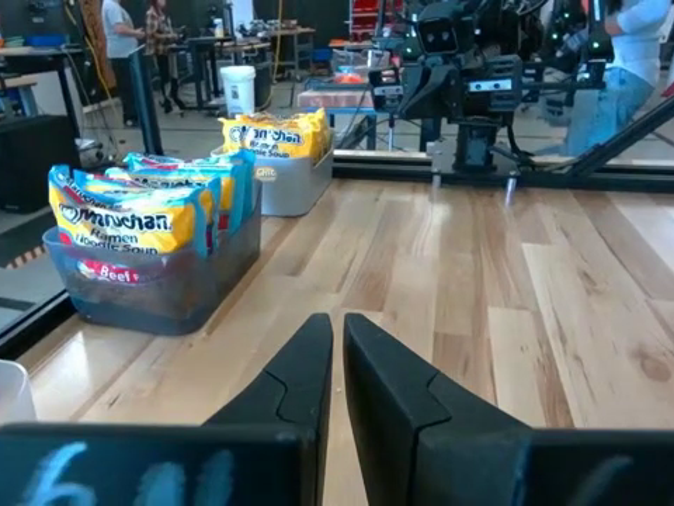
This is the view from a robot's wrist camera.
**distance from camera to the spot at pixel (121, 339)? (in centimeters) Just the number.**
36.9

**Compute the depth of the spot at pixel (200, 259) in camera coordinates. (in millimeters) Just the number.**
368

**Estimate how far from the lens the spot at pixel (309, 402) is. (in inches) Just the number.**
2.5

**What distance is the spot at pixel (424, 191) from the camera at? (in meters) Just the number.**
0.692

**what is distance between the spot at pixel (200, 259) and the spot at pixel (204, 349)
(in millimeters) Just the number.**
73

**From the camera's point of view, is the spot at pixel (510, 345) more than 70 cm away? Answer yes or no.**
No.

